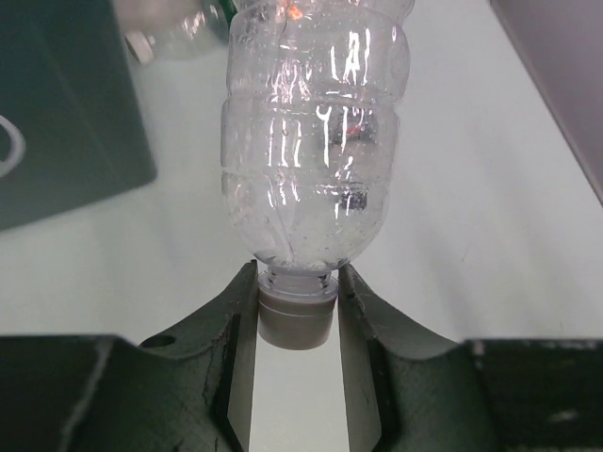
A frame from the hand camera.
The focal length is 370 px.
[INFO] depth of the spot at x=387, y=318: 9.0 centimetres
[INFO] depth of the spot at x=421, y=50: 53.0 centimetres
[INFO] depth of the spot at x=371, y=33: 10.6 centimetres
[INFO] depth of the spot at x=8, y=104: 19.3 centimetres
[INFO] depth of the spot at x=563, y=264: 49.2 centimetres
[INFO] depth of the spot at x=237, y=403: 9.4 centimetres
